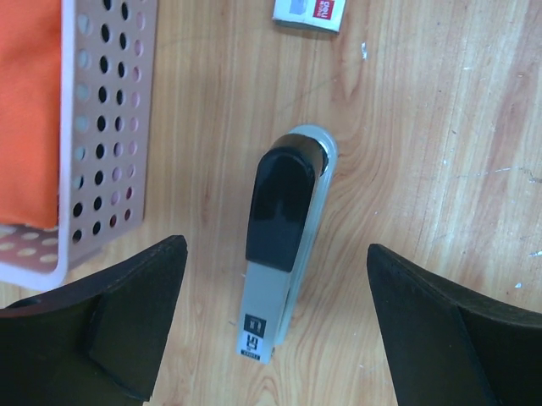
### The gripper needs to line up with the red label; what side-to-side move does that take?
About 2.5 cm right.

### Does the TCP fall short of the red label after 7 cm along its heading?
yes

